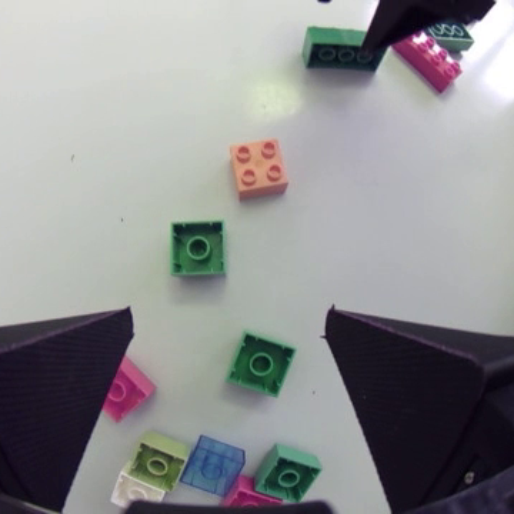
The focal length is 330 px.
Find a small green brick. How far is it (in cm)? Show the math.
Pixel: (199, 237)
Edges: (198, 222), (198, 274)
Size in the image = 274 - 222 = 52 px
Real size ≈ 3.1 cm
Distance = focal length * real size / size in the image = 330 * 3.1 / 52 = 19.7 cm
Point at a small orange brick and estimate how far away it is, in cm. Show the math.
Pixel: (259, 166)
Edges: (253, 141), (264, 194)
Size in the image = sqrt((264 - 253)^2 + (194 - 141)^2) = 54 px
Real size ≈ 3.4 cm
Distance = focal length * real size / size in the image = 330 * 3.4 / 54 = 20.8 cm
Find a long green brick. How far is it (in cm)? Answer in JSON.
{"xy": [331, 47], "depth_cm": 20.9}
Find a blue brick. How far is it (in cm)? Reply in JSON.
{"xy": [214, 466], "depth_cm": 16.4}
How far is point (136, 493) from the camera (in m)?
0.15
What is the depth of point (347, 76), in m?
0.23
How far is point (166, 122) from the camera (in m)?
0.23
